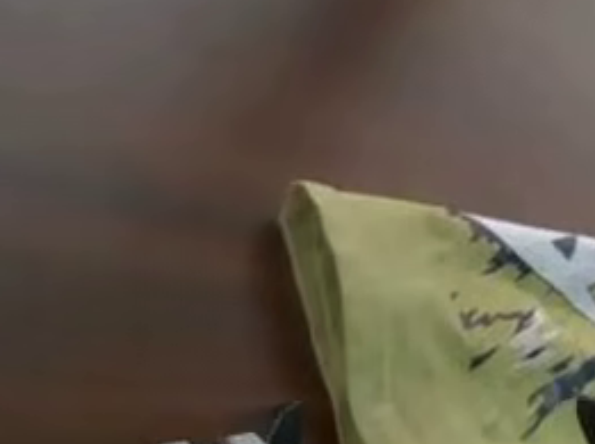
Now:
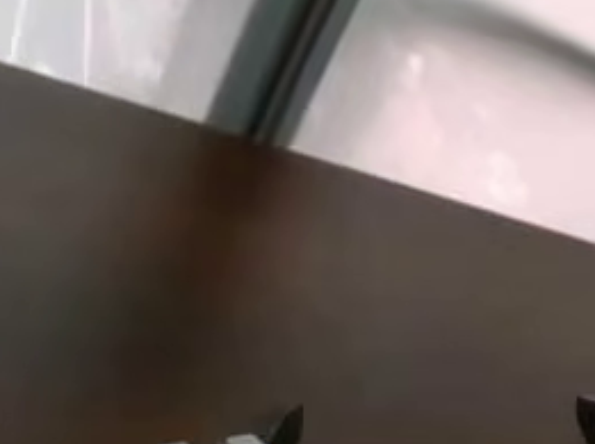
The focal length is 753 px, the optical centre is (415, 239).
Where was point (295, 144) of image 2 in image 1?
out of view
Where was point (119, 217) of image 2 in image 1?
out of view
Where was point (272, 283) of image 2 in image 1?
[559, 37]
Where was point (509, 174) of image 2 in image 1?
out of view
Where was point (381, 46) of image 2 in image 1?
out of view
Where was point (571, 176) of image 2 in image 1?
out of view
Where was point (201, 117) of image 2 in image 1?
out of view
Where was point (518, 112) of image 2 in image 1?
out of view
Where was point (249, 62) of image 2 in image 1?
out of view
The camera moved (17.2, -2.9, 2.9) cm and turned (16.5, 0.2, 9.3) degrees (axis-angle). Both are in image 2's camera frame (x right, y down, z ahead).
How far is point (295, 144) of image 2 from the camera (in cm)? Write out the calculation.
Same point in image 1: out of view, so can't triangulate
Depth by eye ≈ 84.9 cm
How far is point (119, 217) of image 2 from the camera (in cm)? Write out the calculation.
Same point in image 1: out of view, so can't triangulate
Depth by eye ≈ 45.6 cm
